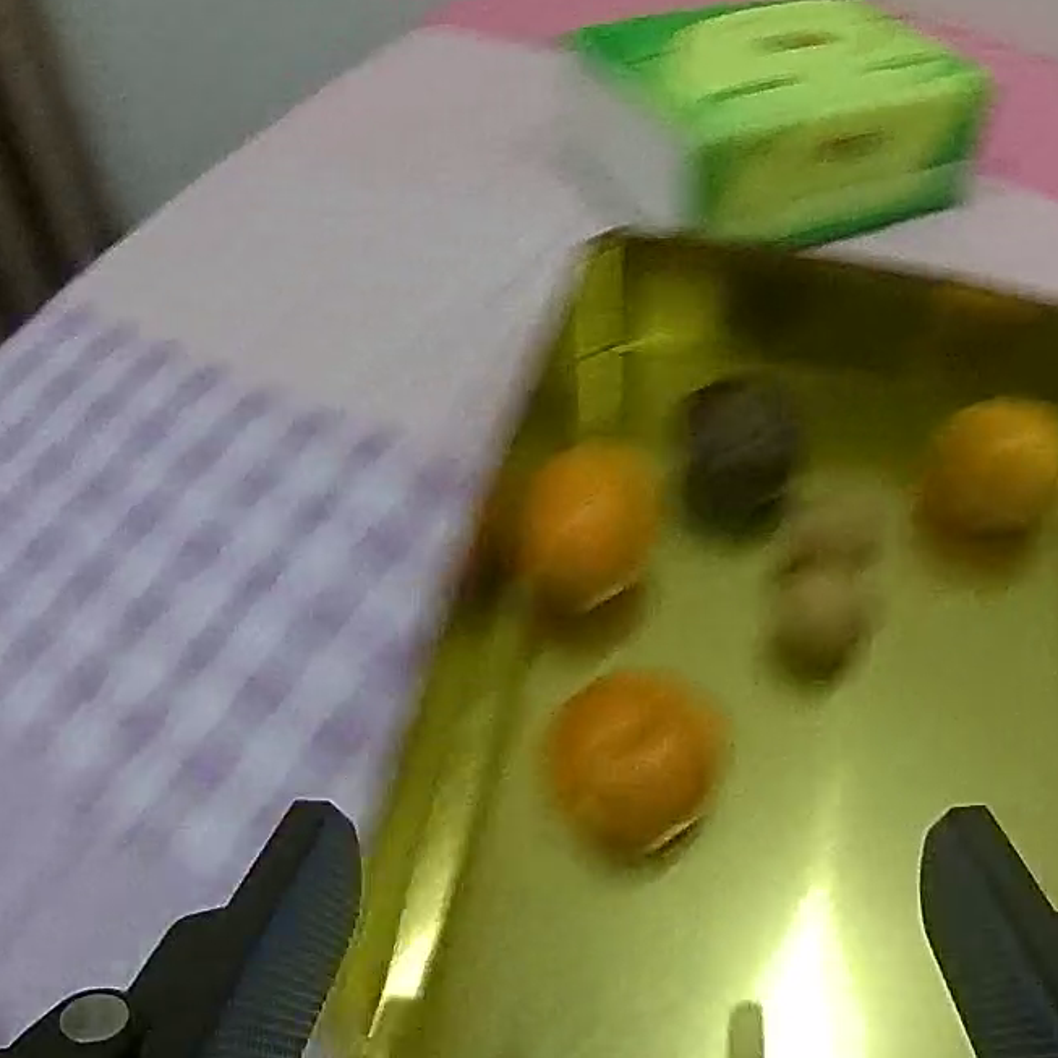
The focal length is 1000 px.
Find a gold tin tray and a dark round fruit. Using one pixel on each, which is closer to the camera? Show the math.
Gold tin tray: at (726, 1011), depth ≈ 20.4 cm
Dark round fruit: at (744, 433), depth ≈ 27.1 cm
Compare the depths: 20.4 < 27.1
Closer to the camera: gold tin tray
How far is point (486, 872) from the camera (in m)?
0.22
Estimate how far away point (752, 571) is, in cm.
27.0
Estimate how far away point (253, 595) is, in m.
0.27
